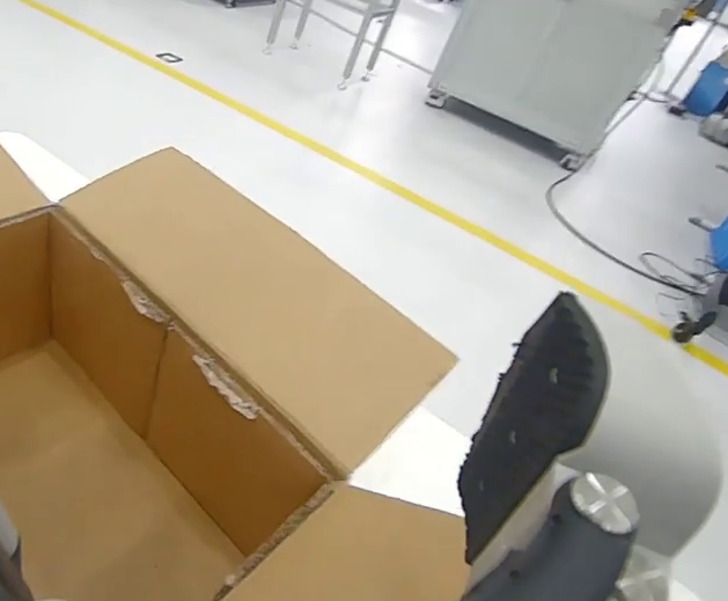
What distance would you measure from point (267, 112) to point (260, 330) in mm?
2494

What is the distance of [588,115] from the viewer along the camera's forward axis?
309.9cm

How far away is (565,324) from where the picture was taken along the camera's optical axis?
10.0 centimetres

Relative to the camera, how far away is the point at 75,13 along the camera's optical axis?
9.022 ft

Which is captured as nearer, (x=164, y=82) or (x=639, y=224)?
(x=164, y=82)

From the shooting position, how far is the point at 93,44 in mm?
2530

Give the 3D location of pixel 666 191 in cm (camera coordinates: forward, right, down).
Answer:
(360.3, 174.8, -65.2)

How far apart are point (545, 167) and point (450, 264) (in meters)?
1.466

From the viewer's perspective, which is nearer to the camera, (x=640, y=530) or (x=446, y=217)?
(x=640, y=530)

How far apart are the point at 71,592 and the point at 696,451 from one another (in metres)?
0.406

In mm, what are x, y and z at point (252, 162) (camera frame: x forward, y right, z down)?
(2204, -466, -572)

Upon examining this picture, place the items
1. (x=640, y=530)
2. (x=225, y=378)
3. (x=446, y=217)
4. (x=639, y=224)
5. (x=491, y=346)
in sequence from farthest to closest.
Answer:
(x=639, y=224)
(x=446, y=217)
(x=491, y=346)
(x=225, y=378)
(x=640, y=530)

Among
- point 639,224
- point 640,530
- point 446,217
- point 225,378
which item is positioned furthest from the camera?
point 639,224

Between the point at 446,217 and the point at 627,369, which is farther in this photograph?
the point at 446,217

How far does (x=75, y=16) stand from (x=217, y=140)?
1396mm

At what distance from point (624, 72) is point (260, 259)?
3080 millimetres

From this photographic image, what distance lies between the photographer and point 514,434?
0.323ft

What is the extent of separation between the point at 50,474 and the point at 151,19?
3.403 m

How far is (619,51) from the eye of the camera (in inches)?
114.47

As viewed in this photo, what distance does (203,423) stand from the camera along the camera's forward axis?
0.374 meters

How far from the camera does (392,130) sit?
2989mm

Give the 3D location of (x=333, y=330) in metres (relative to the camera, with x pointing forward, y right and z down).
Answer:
(0.383, -0.024, 0.019)

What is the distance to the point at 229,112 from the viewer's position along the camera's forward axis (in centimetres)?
249.6
